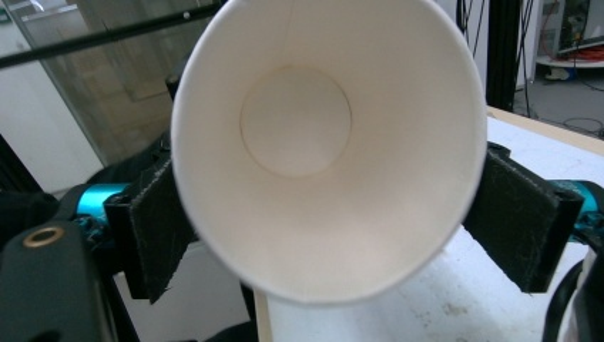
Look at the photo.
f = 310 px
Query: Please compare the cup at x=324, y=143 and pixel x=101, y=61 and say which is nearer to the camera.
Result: the cup at x=324, y=143
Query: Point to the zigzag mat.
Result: I'd need a view that shows the zigzag mat, and this one doesn't.
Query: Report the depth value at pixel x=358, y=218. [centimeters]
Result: roughly 10.9 cm
